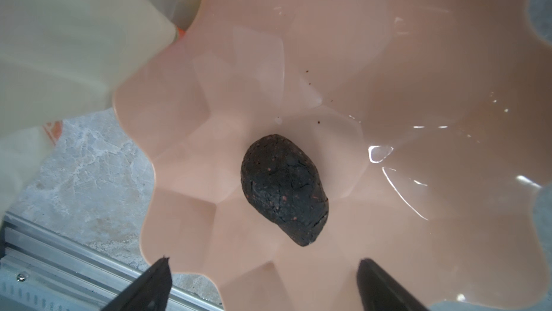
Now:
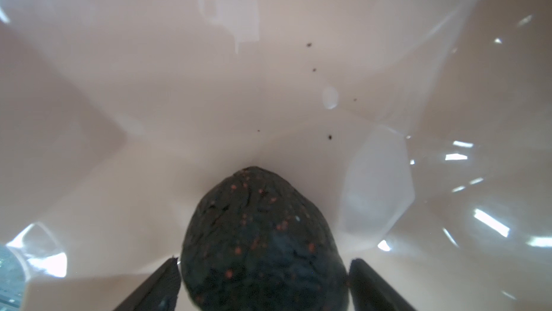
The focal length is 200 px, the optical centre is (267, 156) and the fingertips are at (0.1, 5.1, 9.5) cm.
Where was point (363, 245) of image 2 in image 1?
[341, 195]
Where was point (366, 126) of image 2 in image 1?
[338, 116]
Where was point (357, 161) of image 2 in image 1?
[334, 137]
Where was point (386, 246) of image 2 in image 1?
[355, 195]
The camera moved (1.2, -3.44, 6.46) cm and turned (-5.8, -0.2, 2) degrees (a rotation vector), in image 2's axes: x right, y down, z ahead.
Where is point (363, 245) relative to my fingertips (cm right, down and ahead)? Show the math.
In image 1: (341, 195)
Lens distortion: small
With the camera's turn undone = (341, 195) rotated by (5.8, 0.2, -2) degrees = (342, 172)
Disparity in y = 172 - 245 = -73 px
Pixels from centre = 172 - 156 = 16 px
Depth = (focal length × move down - pixels from centre × move ahead) / disparity = (200 × (-3.44) - 16 × 6.46) / (-73) = (-688 - 103.36) / (-73) = -791.36 / (-73) = 10.8 cm
Right of the camera ≈ 5.2 cm
Down from the camera ≈ 4.5 cm
Offset = (right, down, depth) - fingertips = (5.2, 4.5, 10.8) - (0.1, 5.1, 9.5) = (5.1, -0.6, 1.3) cm
Between the fingers? no
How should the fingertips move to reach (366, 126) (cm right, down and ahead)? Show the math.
In image 1: (338, 116)
Lens distortion: small
With the camera's turn undone = (338, 116) rotated by (5.8, 0.2, -2) degrees = (339, 92)
Disparity in y = 92 - 126 = -34 px
Pixels from centre = 92 - 156 = -64 px
Depth = (focal length × move down - pixels from centre × move ahead) / disparity = (200 × (-3.44) - (-64) × 6.46) / (-34) = (-688 - (-413.44)) / (-34) = -274.56 / (-34) = 8.1 cm
Right of the camera = (x - centre x) × depth / focal length = (366 - 267) × 8.1 / 200 = 4.0 cm
Down from the camera = (y - centre y) × depth / focal length = (126 - 156) × 8.1 / 200 = -1.2 cm
Offset = (right, down, depth) - fingertips = (4.0, -1.2, 8.1) - (0.1, 5.1, 9.5) = (3.9, -6.3, -1.4) cm
Between the fingers? no
